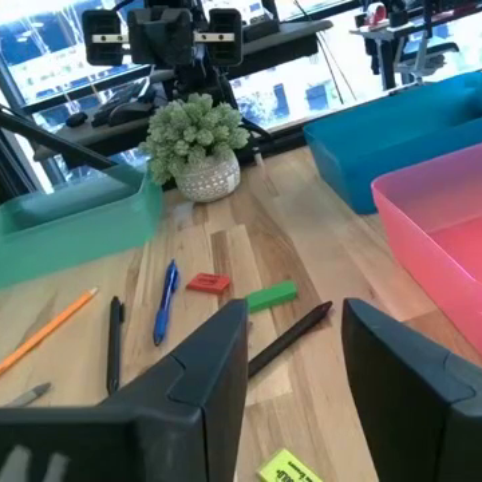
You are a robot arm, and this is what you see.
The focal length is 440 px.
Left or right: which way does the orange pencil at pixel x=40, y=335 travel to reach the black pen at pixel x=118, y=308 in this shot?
Right.
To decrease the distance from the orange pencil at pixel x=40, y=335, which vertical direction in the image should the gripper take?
Down.
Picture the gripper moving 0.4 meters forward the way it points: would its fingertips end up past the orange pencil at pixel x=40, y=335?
Yes.
